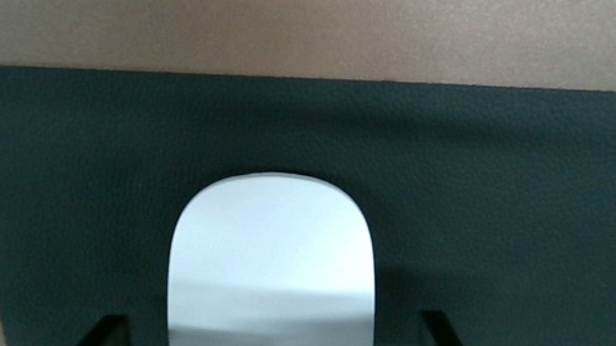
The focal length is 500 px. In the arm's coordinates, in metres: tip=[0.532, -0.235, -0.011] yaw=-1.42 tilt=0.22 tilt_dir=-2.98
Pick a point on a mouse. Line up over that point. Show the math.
Mouse: pixel (272, 309)
Going straight down, the gripper lands at: (277, 322)
Offset right in the picture ≈ -0.001 m
Offset up in the picture ≈ 0.016 m
Picture right, in the arm's axes = (cos(yaw), sin(yaw)) = (cos(-1.42), sin(-1.42)) = (0.150, -0.989)
Picture up, in the arm's axes = (-sin(yaw), cos(yaw)) = (0.989, 0.150)
Move = offset right · picture right + offset up · picture up = -0.001 · (0.150, -0.989) + 0.016 · (0.989, 0.150) = (0.016, 0.003) m
Goal = tip + move = (0.532, -0.235) + (0.016, 0.003) = (0.548, -0.232) m
Length of the move = √(0.016² + 0.003²) = 0.016 m
Already lined up (within 0.02 m)? 0.016 < 0.02, so yes
